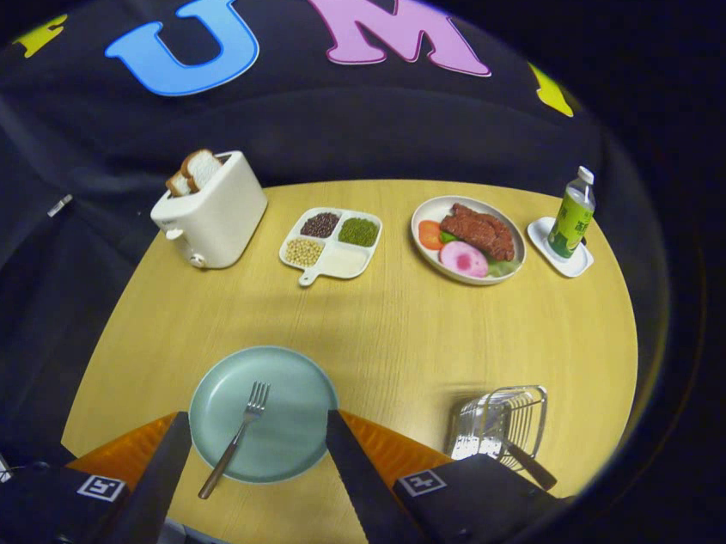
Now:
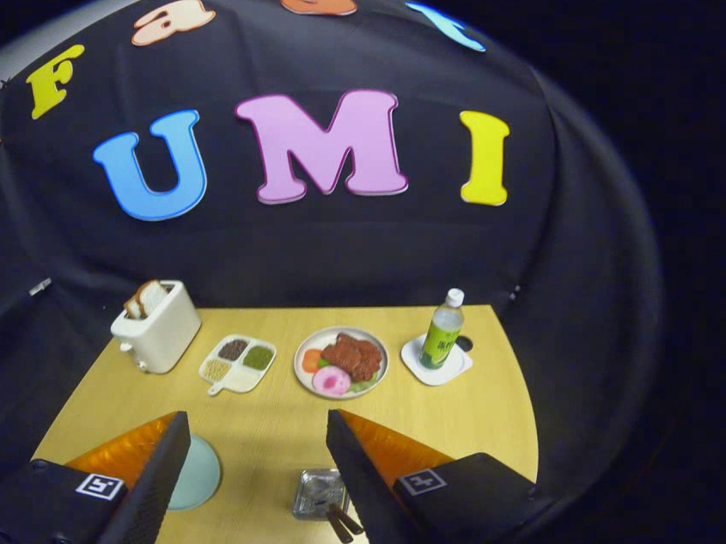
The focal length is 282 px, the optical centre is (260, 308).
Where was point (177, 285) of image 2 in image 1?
[234, 155]
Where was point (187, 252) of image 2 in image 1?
[241, 123]
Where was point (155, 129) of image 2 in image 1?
[183, 12]
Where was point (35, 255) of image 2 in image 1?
[48, 175]
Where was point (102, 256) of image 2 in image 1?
[130, 151]
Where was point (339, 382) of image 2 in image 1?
[475, 262]
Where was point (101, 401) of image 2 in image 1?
[147, 318]
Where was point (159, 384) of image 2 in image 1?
[224, 282]
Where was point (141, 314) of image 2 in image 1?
[191, 189]
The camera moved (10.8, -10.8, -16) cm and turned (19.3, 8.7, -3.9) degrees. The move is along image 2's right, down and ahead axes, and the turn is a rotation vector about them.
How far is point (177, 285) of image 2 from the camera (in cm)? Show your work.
In image 1: (234, 155)
Lens distortion: too large to triangulate
Depth by eye ≈ 72.8 cm
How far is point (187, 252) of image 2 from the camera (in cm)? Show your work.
In image 1: (241, 123)
Lens distortion: too large to triangulate
Depth by eye ≈ 79.9 cm
